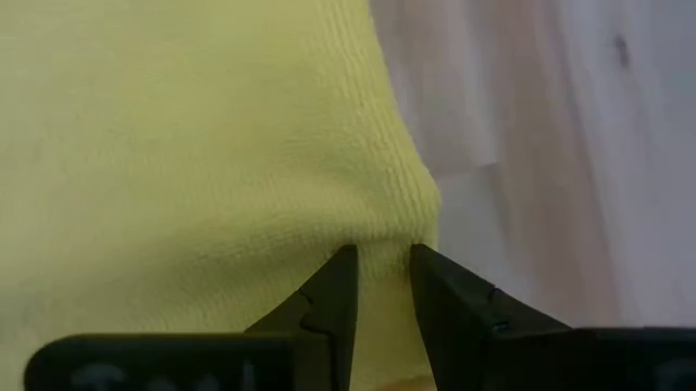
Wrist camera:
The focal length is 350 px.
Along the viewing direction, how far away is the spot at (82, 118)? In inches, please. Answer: approx. 3.8 in
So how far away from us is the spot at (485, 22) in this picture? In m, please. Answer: approx. 0.115 m
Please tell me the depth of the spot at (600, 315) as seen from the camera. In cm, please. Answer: approx. 12.5 cm
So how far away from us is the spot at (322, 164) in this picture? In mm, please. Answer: approx. 104 mm
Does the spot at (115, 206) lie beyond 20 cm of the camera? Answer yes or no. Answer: no
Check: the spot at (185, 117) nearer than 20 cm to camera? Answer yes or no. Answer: yes
